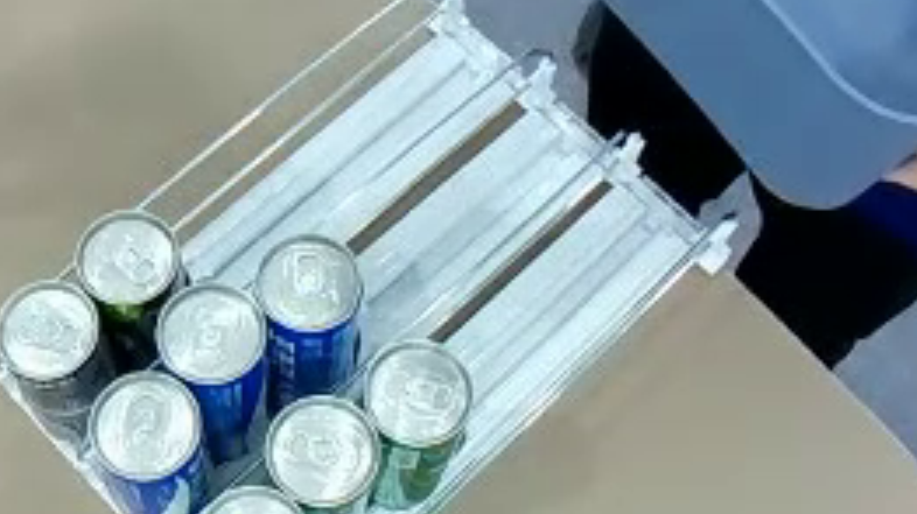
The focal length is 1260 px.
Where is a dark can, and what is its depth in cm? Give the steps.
Position in the image: (309, 277)
Edges: (268, 324), (358, 313)
Size in pixels = √((358 - 268)² + (324 - 313)²) = 91 px
Actual size ≈ 4.3 cm
Depth = focal length · actual size / size in pixels = 1260 · 4.3 / 91 = 59.5 cm
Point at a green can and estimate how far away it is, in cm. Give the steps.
Position in the image: (418, 393)
Edges: (376, 424), (467, 424)
Size in pixels = 467 - 376 = 91 px
Actual size ≈ 4.2 cm
Depth = focal length · actual size / size in pixels = 1260 · 4.2 / 91 = 58.2 cm
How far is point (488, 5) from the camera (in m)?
1.865
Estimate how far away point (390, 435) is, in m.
0.573
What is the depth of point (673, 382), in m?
0.727
